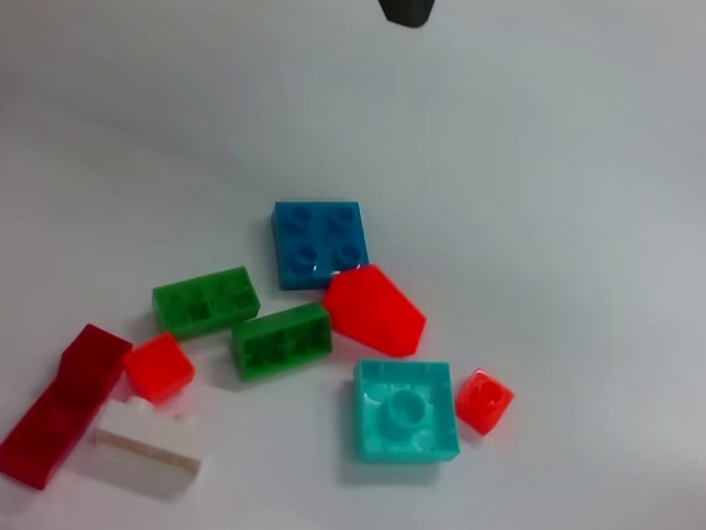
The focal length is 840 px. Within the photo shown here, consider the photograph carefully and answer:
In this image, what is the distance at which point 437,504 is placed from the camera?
0.271 metres

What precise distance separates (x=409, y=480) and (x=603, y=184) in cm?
16.0

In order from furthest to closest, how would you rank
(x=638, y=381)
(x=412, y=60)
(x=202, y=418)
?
1. (x=412, y=60)
2. (x=638, y=381)
3. (x=202, y=418)

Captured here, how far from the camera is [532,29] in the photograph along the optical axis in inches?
15.61

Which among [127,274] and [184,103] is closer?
[127,274]

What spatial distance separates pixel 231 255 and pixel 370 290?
0.171ft

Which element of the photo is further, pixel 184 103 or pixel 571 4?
pixel 571 4

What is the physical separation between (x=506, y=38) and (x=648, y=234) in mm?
112

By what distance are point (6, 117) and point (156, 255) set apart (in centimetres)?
7.5

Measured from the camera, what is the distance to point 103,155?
1.001ft

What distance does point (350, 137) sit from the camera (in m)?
0.338

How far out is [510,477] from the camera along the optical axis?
0.924 feet

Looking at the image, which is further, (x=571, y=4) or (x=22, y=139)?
(x=571, y=4)

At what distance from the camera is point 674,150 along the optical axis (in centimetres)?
37.8

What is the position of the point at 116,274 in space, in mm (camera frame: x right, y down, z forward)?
(-79, 3, 283)

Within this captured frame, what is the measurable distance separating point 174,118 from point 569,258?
6.37 inches

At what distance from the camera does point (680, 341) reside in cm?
32.7

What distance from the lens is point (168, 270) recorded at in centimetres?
28.8

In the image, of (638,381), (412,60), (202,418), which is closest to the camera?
(202,418)

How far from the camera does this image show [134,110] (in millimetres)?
319

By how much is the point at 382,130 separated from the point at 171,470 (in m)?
0.161

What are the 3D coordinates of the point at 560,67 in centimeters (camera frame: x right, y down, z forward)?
(9.4, -9.0, 38.7)

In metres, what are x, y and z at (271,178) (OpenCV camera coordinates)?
(-0.031, -0.033, 0.319)
